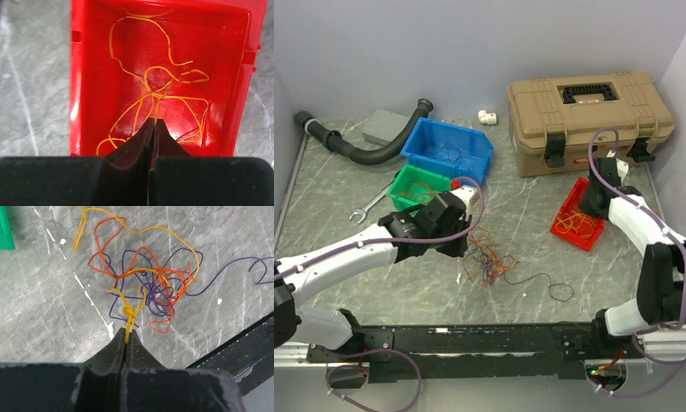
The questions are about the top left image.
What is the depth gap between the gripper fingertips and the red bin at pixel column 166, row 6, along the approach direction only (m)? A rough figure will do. Looks like 0.04 m.
